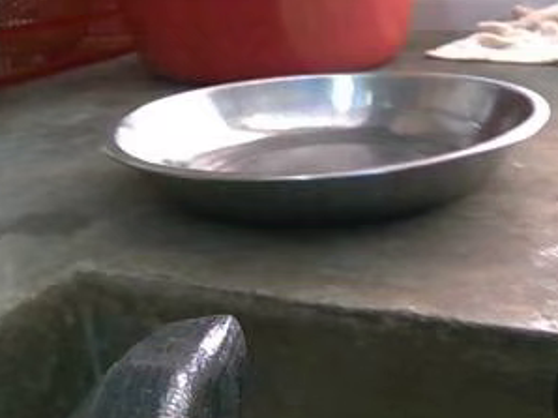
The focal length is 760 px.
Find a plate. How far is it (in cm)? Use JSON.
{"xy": [328, 137], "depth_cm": 38.5}
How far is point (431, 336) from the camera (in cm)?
22.0
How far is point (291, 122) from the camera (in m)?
0.388
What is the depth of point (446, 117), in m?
0.372
